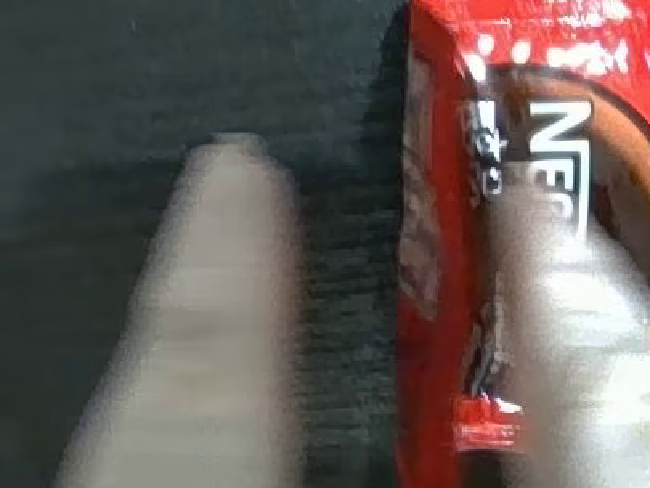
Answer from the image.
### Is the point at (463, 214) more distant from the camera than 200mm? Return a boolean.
False

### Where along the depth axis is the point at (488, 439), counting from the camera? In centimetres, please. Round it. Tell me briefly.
The camera is separated from the point at (488, 439) by 14cm.

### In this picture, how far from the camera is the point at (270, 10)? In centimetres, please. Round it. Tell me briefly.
Measured from the camera, the point at (270, 10) is 13cm away.

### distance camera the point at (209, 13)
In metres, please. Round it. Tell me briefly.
The point at (209, 13) appears at a camera distance of 0.13m.

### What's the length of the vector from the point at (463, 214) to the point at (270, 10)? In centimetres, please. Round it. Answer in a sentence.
The point at (270, 10) lies at a distance from the point at (463, 214) of about 4cm.

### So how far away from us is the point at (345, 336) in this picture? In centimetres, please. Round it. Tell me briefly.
Measured from the camera, the point at (345, 336) is 14cm away.

